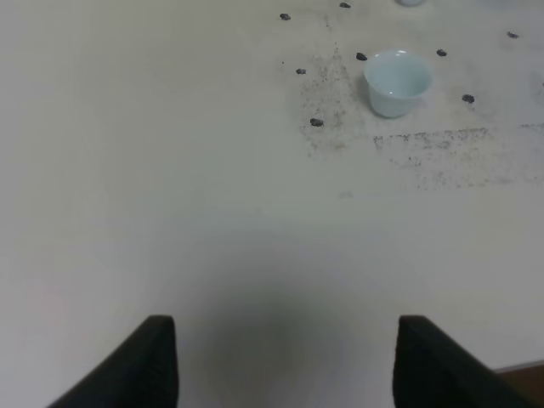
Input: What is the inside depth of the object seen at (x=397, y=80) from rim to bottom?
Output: ~1.1 inches
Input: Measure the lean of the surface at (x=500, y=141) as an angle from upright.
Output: ~90°
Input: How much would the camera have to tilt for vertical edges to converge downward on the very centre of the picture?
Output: ~34°
